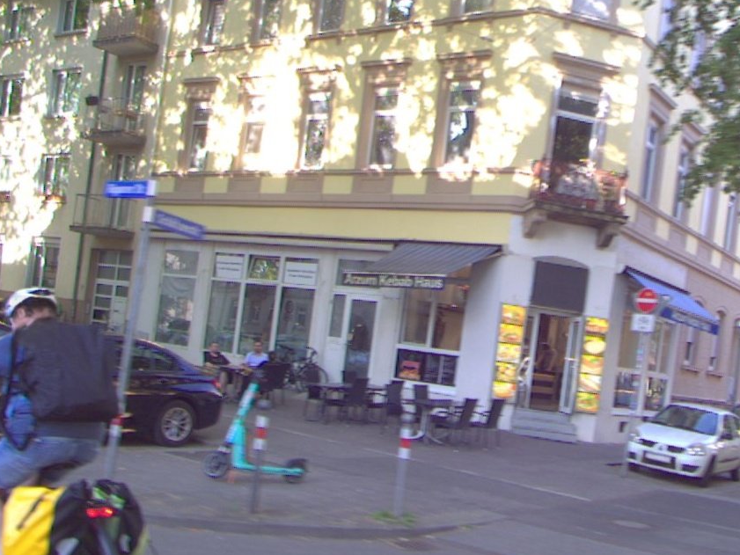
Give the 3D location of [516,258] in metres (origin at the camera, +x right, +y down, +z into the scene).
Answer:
(3.34, -0.44, 19.63)

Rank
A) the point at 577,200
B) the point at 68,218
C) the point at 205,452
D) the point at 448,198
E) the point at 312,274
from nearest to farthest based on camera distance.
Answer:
the point at 205,452 → the point at 577,200 → the point at 448,198 → the point at 312,274 → the point at 68,218

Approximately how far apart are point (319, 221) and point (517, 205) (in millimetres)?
5996

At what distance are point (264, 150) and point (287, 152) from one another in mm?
852

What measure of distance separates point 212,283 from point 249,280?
151 cm

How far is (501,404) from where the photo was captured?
15.6 metres

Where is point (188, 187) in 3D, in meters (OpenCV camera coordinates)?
(-5.22, -2.48, 27.22)

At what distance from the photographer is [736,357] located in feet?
92.6

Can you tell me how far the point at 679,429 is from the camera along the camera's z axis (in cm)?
1577

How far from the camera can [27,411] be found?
3.81 meters

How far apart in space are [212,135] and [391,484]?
17.9 metres

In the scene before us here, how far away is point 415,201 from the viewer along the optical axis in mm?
21456

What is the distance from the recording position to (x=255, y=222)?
25.1 meters

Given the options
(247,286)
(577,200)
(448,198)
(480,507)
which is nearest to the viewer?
(480,507)

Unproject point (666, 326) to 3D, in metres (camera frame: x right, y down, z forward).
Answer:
(8.24, 1.28, 23.29)

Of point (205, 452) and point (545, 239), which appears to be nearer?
point (205, 452)

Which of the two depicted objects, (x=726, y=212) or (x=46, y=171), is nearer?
(x=726, y=212)

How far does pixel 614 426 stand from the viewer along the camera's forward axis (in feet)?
66.9

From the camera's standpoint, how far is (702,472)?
48.7 feet

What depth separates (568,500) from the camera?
11.0 m

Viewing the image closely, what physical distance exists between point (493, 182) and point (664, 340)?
7254 mm

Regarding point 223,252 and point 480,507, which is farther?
point 223,252

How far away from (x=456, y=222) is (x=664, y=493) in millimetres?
9282
